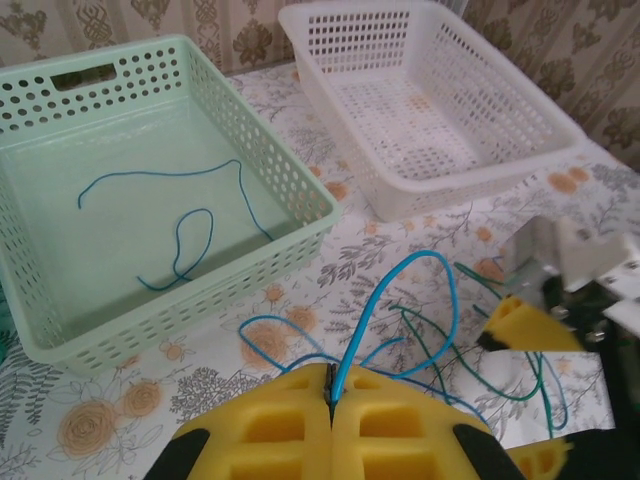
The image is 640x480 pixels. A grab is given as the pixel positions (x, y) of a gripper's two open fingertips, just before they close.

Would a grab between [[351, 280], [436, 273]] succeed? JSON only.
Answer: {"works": true}

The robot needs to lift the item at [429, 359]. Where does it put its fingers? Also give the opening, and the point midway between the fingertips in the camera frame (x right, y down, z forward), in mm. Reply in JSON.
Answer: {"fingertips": [[394, 259], [416, 277]], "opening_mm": 27, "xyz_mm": [78, 26, 372]}

